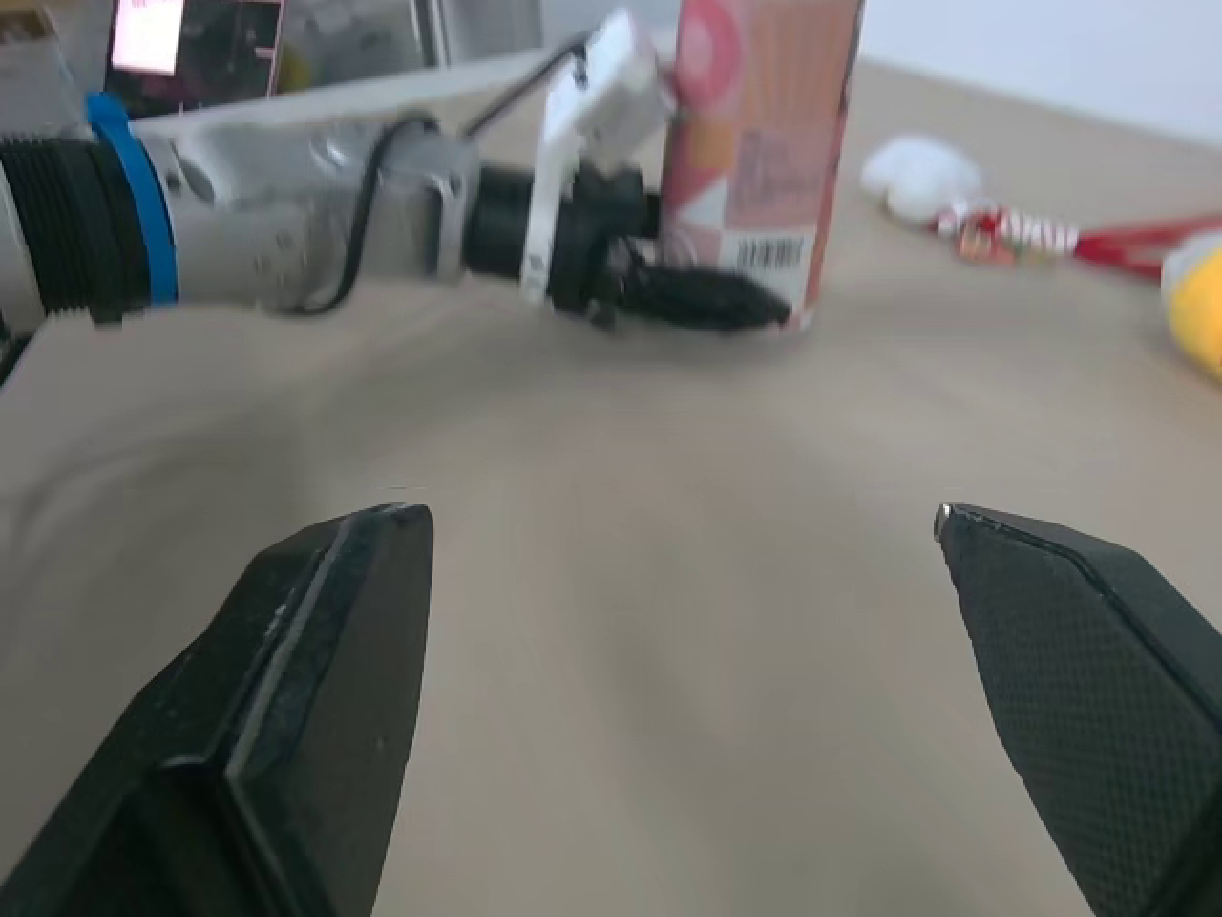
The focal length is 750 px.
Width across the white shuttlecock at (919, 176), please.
5.3cm

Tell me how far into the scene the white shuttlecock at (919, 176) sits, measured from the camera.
43.7cm

